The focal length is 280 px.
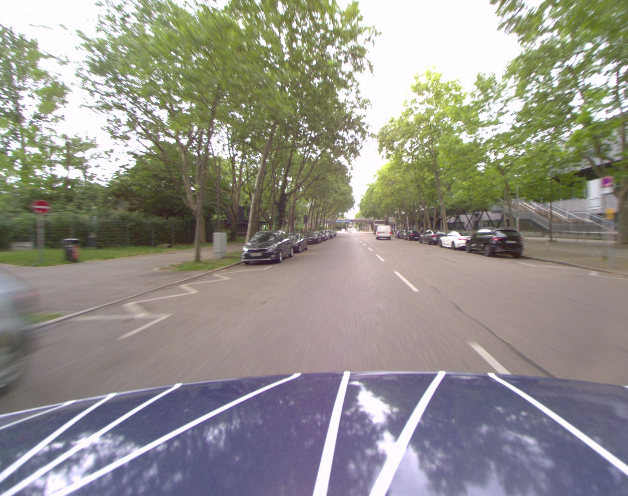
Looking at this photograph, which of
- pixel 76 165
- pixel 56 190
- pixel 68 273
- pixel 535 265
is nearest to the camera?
pixel 535 265

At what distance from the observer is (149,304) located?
748 centimetres

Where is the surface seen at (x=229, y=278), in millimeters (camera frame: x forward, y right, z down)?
(10796, -2953, 1072)

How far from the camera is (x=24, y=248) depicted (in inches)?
725

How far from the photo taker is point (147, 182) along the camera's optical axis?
2660cm

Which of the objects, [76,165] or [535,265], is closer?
[535,265]

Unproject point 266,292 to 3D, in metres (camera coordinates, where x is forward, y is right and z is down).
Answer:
(8.03, -1.21, 1.20)

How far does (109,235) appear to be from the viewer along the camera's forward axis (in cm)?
2026

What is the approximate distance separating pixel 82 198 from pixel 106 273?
13.6m

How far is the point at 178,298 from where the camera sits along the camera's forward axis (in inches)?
314

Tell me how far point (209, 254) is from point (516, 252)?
18395mm

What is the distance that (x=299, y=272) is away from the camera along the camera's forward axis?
1119 centimetres

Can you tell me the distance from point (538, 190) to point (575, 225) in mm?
8856

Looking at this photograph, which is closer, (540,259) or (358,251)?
(540,259)

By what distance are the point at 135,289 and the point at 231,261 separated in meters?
6.40

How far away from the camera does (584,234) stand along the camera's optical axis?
26.2 m

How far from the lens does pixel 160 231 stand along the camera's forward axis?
25.1m

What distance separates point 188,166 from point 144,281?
1025 inches

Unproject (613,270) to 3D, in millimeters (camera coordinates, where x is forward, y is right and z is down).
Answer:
(9413, 11424, 887)

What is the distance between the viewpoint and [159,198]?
31.4m

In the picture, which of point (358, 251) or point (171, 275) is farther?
point (358, 251)

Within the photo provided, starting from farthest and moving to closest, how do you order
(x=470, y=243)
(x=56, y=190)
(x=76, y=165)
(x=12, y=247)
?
(x=76, y=165), (x=56, y=190), (x=12, y=247), (x=470, y=243)

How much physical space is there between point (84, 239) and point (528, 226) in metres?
50.0
